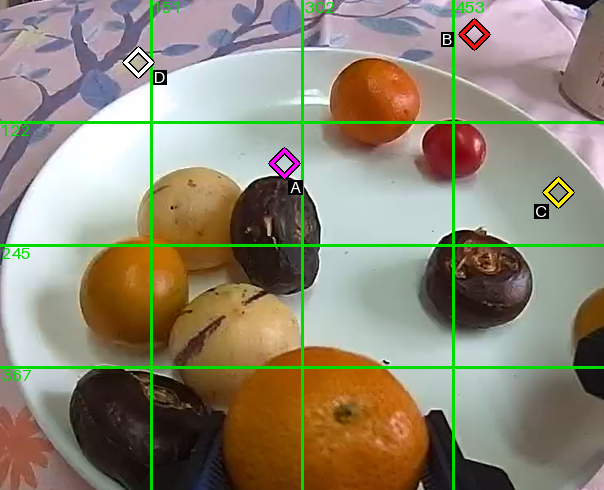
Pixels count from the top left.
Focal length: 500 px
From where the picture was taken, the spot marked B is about 378 millimetres away.
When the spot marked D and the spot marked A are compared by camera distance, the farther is the spot marked D.
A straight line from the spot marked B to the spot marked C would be 225 millimetres long.
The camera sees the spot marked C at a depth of 217 millimetres.
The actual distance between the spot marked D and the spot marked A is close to 160 millimetres.
